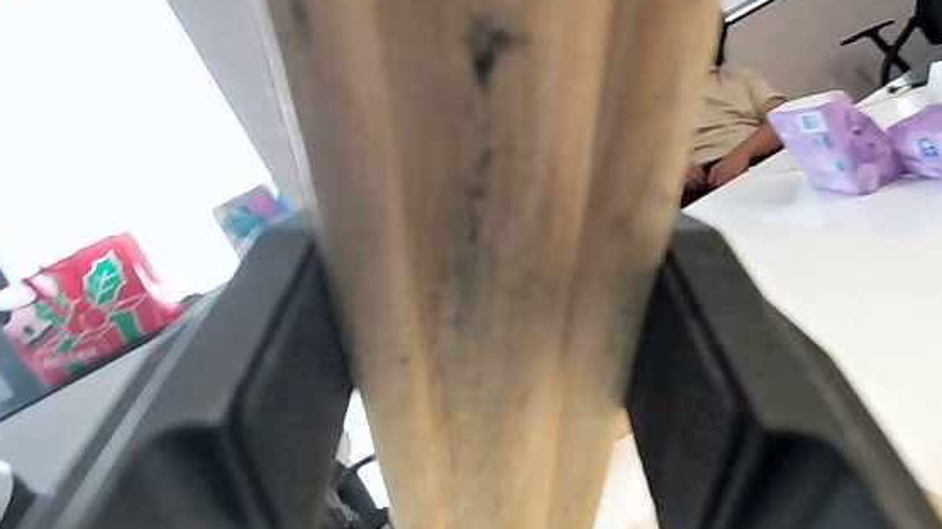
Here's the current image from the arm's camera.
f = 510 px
What's the overall length of the purple tissue box at (839, 146)? Answer in cm. Answer: 12.9cm
Could you estimate how far the purple tissue box at (839, 146) is from the camera? Answer in cm. Answer: 58.9cm
